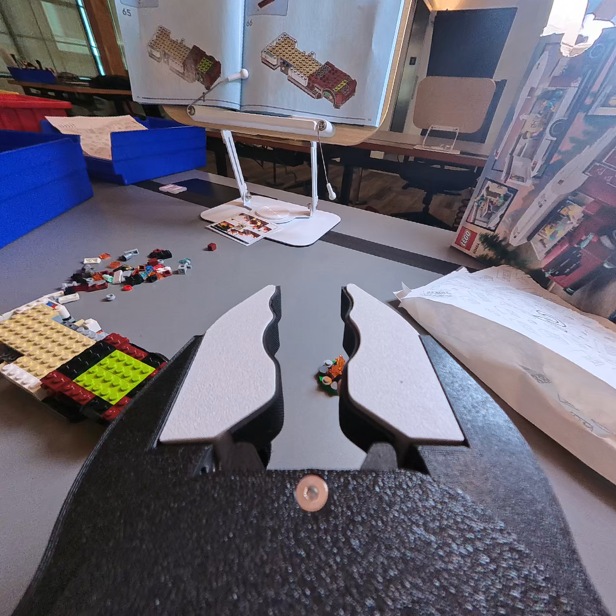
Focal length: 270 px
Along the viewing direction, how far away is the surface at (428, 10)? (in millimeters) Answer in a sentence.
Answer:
Seen from the camera, the surface at (428, 10) lies at a depth of 4215 millimeters.
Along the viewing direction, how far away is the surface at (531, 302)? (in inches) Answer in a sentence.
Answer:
From where the picture was taken, the surface at (531, 302) is about 11.4 inches away.
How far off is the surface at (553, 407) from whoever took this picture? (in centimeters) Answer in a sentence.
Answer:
From where the picture was taken, the surface at (553, 407) is about 19.5 centimeters away.
